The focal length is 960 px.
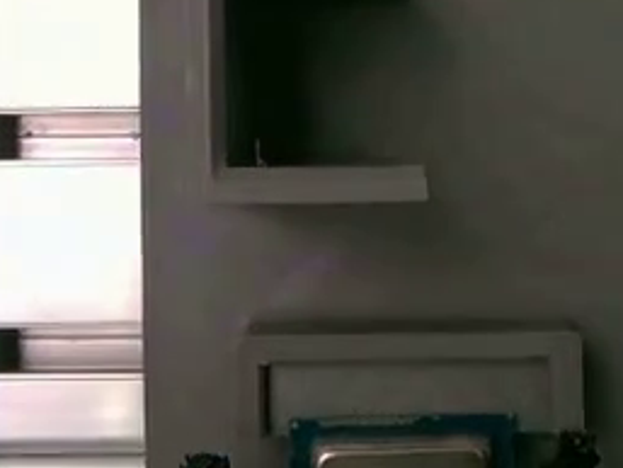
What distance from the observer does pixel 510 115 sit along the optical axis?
0.17 metres

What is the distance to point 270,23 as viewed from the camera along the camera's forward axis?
0.17 meters

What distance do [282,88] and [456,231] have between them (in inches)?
1.60

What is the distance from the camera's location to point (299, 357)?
6.54 inches

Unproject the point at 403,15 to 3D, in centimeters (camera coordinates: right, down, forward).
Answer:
(1.7, -3.9, 17.1)

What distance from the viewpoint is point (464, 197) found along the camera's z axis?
0.17 m

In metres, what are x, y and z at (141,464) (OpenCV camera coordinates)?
(-0.031, 0.042, 0.186)

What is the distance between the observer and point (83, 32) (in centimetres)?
17.9

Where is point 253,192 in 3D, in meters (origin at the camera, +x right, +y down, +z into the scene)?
(-0.008, -0.006, 0.134)

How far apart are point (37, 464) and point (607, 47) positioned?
13.1cm

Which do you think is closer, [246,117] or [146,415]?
[246,117]

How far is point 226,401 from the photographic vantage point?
17.8 centimetres

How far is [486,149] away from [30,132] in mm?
86

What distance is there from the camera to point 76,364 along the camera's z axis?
0.611 ft

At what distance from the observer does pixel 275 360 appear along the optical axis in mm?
166

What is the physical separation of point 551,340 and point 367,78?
0.06 meters

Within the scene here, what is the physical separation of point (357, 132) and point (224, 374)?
0.05m

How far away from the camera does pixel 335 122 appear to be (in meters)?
0.17
